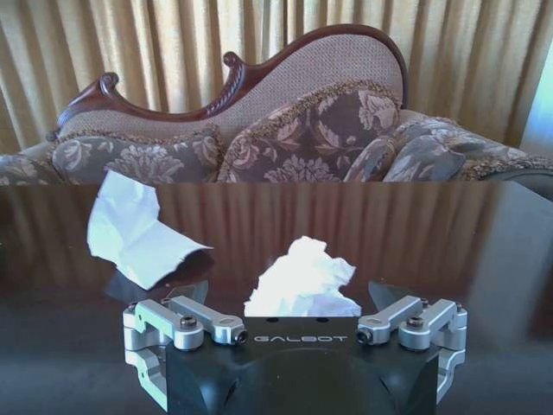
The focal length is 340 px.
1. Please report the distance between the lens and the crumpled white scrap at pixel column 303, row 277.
0.8 feet, roughly.
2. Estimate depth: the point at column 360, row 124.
It's 4.3 feet away.
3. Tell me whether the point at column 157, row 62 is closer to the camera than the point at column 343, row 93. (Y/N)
N.
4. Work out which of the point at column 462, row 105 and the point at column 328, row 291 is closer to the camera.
The point at column 328, row 291 is nearer the lens.
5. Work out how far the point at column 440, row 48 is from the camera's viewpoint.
Roughly 6.6 feet from the viewpoint.
